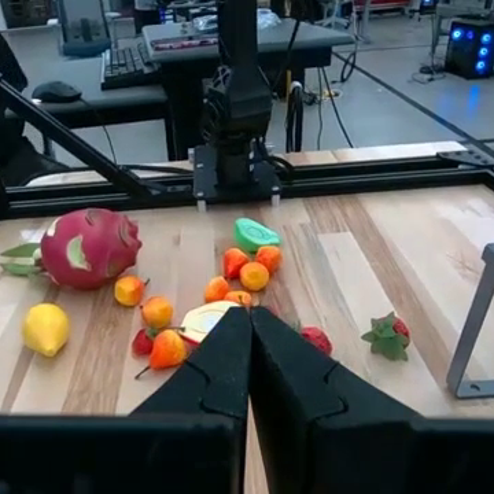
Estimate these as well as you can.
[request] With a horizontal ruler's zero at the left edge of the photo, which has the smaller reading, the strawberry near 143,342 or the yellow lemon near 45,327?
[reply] the yellow lemon
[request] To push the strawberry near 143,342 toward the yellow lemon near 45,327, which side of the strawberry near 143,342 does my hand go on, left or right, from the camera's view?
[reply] right
